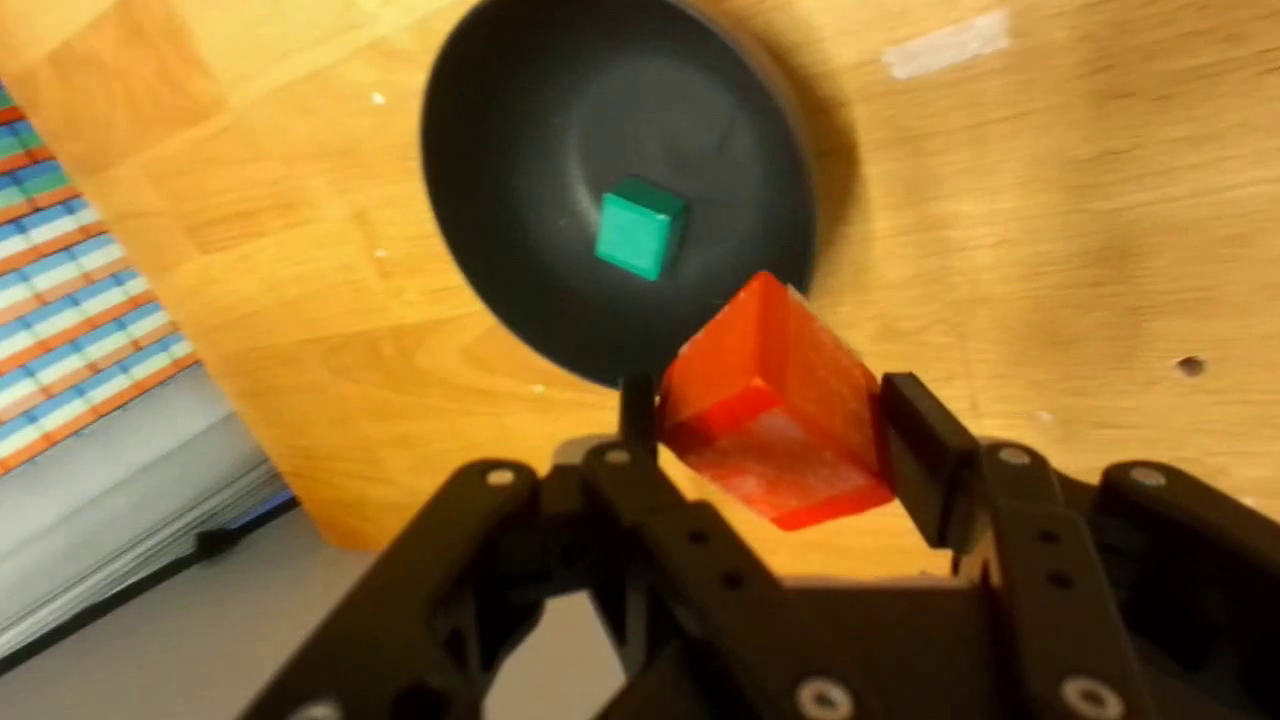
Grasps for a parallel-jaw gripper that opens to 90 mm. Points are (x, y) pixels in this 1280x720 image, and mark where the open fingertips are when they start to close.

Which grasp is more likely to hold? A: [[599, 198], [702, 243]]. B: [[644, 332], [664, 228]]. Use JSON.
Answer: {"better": "A", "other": "finger_hits_object"}

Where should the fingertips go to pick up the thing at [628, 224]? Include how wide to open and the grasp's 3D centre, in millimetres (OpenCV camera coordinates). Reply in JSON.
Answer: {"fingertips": [[593, 208], [708, 226]], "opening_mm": 61, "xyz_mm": [3, -70, 352]}

